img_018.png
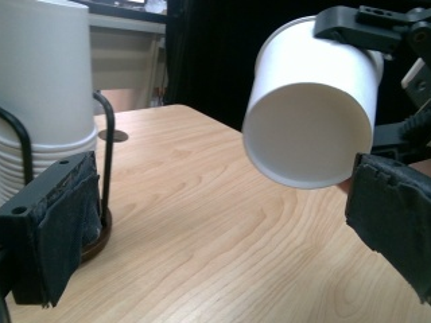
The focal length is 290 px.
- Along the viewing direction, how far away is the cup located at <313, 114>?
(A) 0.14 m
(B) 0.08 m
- A
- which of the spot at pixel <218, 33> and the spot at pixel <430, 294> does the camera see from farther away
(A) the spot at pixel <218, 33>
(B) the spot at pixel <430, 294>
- A
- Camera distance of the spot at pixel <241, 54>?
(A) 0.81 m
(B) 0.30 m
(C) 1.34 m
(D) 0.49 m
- C
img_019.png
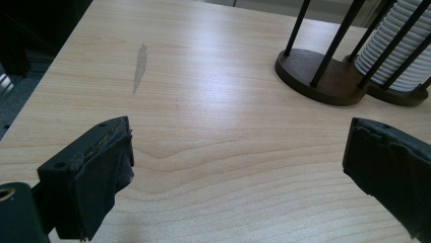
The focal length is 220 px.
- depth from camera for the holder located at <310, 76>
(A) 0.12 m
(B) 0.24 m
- B
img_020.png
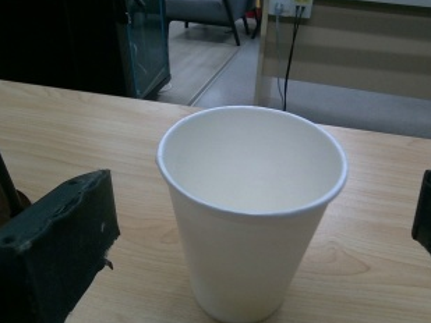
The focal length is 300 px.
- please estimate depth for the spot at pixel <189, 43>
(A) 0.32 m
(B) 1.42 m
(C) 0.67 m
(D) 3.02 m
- D
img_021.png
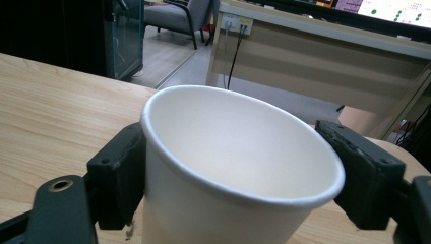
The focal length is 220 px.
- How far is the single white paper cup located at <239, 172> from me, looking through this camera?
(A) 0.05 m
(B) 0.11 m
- B
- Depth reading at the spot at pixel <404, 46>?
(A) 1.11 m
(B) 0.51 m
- A
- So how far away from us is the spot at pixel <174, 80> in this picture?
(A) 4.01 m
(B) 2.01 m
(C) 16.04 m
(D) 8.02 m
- B
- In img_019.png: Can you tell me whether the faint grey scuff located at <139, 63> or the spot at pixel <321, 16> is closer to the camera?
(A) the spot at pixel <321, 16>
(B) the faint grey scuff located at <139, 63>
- B
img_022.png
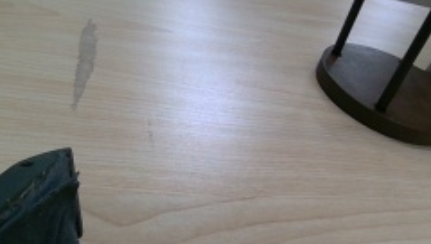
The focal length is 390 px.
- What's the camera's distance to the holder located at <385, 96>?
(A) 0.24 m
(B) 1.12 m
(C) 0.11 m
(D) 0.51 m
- A
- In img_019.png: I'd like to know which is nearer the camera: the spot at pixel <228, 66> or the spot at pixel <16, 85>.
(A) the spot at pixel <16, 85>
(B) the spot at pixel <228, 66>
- B
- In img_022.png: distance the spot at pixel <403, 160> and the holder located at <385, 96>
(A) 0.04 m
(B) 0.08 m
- A
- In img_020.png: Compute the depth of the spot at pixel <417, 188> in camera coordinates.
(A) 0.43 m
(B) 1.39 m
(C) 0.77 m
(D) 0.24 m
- D
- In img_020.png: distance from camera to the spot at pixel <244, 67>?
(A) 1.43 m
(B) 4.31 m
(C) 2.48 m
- C
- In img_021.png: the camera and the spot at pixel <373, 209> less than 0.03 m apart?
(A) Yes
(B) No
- B
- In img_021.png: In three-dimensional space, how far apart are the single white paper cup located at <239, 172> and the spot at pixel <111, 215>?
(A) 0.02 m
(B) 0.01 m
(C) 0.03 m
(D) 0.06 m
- D
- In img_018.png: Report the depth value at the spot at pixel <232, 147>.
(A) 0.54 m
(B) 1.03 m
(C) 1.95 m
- A
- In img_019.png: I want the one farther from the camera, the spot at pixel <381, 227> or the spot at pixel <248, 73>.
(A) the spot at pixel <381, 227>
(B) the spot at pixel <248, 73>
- B
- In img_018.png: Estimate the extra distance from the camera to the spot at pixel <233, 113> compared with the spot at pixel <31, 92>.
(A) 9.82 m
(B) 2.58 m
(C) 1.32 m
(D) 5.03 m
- C
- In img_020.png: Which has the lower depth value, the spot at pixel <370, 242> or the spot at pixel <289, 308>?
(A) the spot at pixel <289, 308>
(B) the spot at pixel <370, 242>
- A
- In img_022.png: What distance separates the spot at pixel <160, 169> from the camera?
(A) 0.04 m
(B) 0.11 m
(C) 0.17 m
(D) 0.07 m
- C
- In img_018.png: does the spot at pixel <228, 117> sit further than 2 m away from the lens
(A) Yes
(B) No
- B
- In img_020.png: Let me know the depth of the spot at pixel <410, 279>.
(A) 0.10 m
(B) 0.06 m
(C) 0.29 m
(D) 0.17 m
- D
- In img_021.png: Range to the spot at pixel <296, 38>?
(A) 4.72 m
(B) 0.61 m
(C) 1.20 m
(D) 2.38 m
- C
